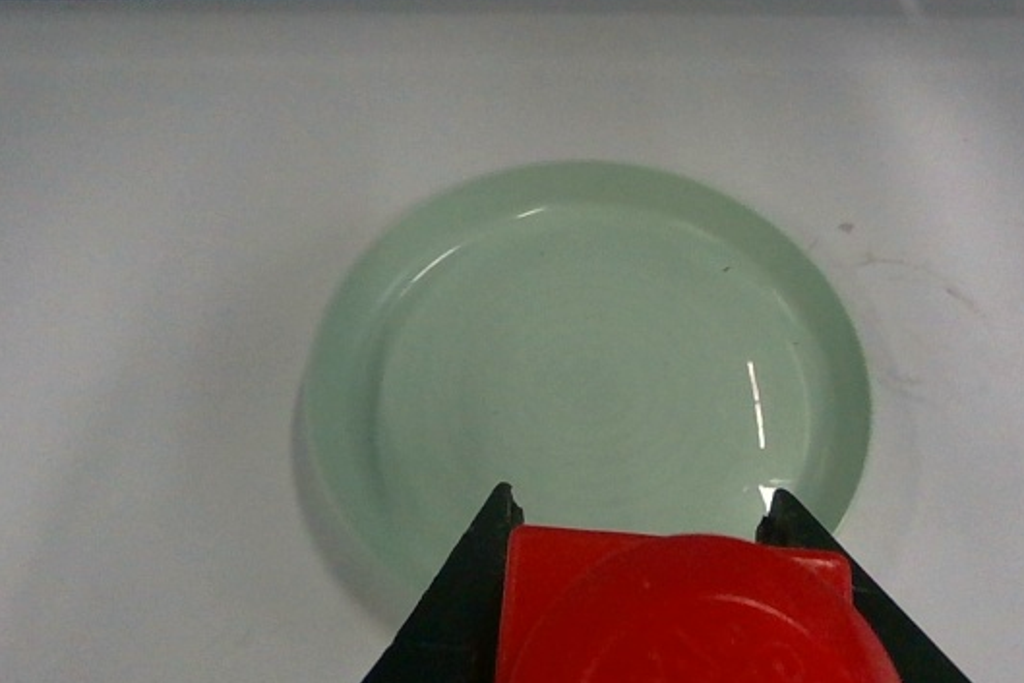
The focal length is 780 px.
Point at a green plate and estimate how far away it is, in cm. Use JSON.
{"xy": [601, 337], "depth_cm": 28.1}
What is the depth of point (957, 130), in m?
0.364
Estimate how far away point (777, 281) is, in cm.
29.4
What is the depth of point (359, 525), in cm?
22.2
